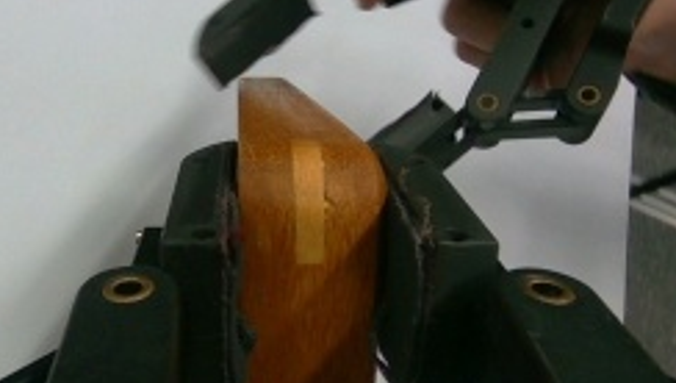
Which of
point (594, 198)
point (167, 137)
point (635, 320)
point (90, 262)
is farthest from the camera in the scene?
point (635, 320)

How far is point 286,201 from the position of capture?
88 mm

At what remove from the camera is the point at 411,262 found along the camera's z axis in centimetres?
8.2

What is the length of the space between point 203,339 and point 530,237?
11.83 inches

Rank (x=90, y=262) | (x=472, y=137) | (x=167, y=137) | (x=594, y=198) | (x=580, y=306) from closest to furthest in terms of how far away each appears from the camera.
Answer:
(x=580, y=306) → (x=472, y=137) → (x=90, y=262) → (x=167, y=137) → (x=594, y=198)

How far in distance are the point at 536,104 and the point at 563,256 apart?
203 mm

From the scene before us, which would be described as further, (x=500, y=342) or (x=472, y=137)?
(x=472, y=137)

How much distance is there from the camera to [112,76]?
344mm

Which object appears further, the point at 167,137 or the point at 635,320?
the point at 635,320

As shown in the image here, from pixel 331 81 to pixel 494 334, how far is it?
329 mm

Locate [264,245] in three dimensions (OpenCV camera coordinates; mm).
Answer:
(-11, 8, 88)

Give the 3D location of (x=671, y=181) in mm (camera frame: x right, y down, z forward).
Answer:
(696, -23, 1387)

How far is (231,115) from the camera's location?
1.153 feet

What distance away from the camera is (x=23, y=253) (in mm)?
263

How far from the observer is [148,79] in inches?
13.80

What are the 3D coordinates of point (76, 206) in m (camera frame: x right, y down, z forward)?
(-0.131, 0.008, 0.285)

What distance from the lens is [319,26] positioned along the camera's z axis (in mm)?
423

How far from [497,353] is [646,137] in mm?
1577

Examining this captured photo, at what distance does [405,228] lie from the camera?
85 mm

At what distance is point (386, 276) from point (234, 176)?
2.9cm

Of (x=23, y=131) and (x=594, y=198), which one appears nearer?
(x=23, y=131)

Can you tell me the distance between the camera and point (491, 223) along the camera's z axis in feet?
1.153

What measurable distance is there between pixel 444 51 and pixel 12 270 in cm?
31.9
